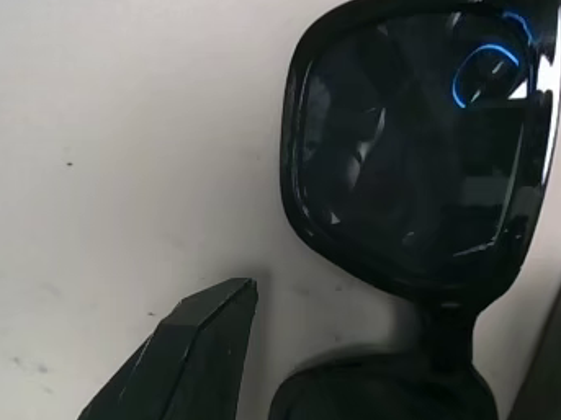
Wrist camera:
What's the z-distance of the black sunglasses @ [427, 138] from the camera (cm)?
11.4
How much distance separates the camera from the surface at [224, 327] (cm)?
10.8
Depth of the surface at [144, 288] from the viewer (cm)?
13.9
Need depth of the surface at [264, 242] from the camera. (in cm)
13.9
What depth does the camera see the surface at [327, 164] at (cm)?
12.0
how far is it the black sunglasses @ [427, 138] to the surface at [264, 242]
(in cm)
4.4
